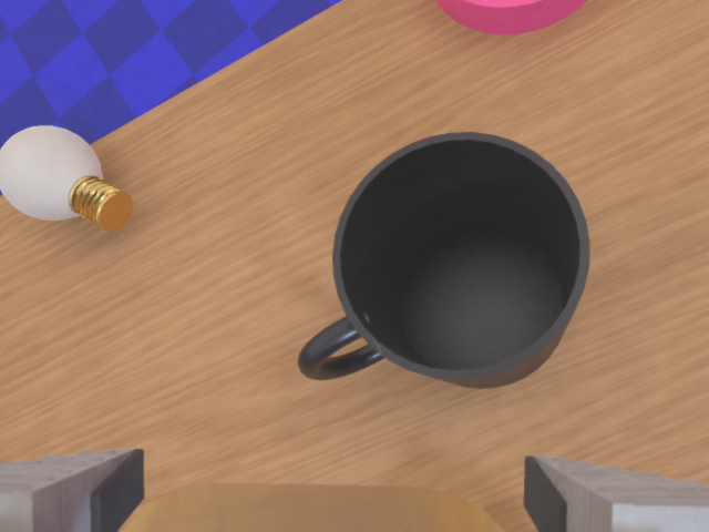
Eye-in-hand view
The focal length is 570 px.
The range from the camera to the bulb at [60, 178] is 33.2 cm.
The range from the camera to the mug at [455, 264] is 29.7 cm.
In camera coordinates, point [203, 8] has a depth of 39.3 cm.
The bulb at [60, 178] and point [463, 443] are 26.6 cm apart.
